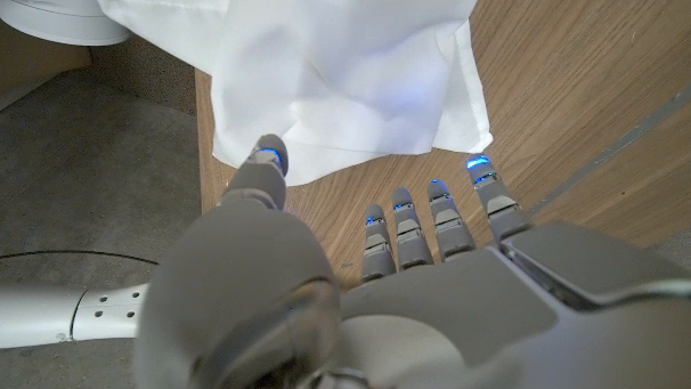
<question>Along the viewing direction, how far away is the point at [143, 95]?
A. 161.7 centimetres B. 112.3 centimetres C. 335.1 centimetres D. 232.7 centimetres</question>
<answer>B.</answer>
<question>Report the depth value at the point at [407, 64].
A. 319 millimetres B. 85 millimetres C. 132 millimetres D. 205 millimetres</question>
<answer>D.</answer>
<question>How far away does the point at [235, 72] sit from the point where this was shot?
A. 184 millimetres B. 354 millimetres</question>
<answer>A.</answer>
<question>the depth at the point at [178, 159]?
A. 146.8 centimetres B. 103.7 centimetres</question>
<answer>B.</answer>
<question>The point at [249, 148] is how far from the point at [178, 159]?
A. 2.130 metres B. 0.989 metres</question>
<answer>B.</answer>
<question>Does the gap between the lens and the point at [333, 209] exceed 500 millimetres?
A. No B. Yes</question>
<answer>A.</answer>
